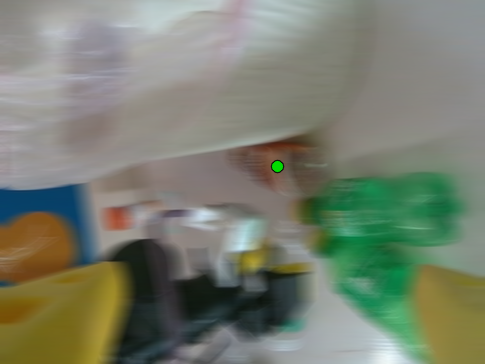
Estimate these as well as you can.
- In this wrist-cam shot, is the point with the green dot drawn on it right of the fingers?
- yes
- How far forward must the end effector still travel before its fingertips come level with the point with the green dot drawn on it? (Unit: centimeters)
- 25.1 centimetres
